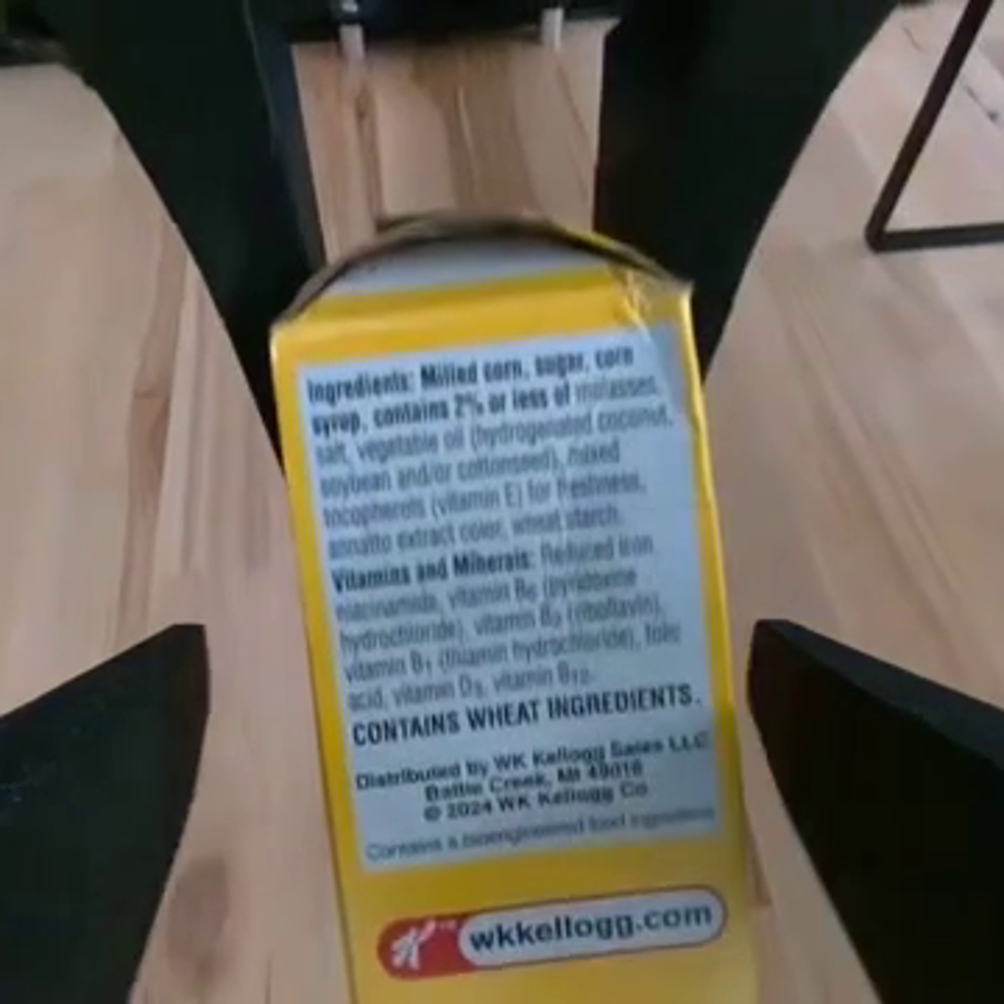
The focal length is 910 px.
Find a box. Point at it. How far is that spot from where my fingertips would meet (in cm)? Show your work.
Where the fingertips would meet: pixel (492, 657), depth ≈ 10.9 cm
Box: pixel (495, 455), depth ≈ 8.5 cm
Forward = object depth - fingertip depth = 8.5 - 10.9 = -2.4 cm
Right of the fingertips ≈ -0.2 cm
Down from the fingertips ≈ -2.3 cm
Total distance = √(forward² + right² + down²) = √((-2.4)² + (-0.2)² + (-2.3)²) = 3.3 cm
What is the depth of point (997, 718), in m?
0.077
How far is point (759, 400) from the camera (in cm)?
33.6
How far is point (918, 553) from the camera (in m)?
0.296
